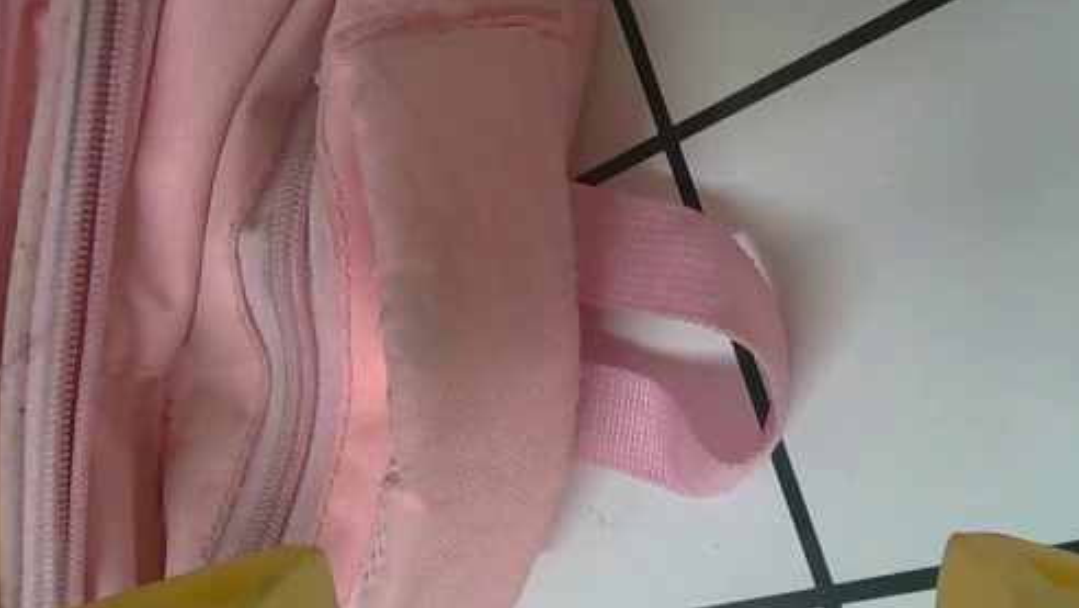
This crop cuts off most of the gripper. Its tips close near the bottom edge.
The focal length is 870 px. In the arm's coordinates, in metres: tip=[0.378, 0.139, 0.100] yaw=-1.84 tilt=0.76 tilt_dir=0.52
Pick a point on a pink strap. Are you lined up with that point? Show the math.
Pink strap: at (650, 257)
Spot straight below the gripper: (887, 459)
Error right in the image ≈ -0.045 m
Error up in the image ≈ 0.040 m
Image right, in the arm's axes = (cos(yaw), sin(yaw)) = (cos(-1.84), sin(-1.84)) = (-0.266, -0.964)
Image up, in the arm's axes = (-sin(yaw), cos(yaw)) = (0.964, -0.266)
Move = error right × image right + error up × image up = -0.045 × (-0.266, -0.964) + 0.040 × (0.964, -0.266) = (0.051, 0.033) m
New position = tip + move = (0.378, 0.139) + (0.051, 0.033) = (0.429, 0.172) m
Length of the move = √(0.051² + 0.033²) = 0.061 m
Lined up (within 0.02 m)? 0.061 ≥ 0.02, so no
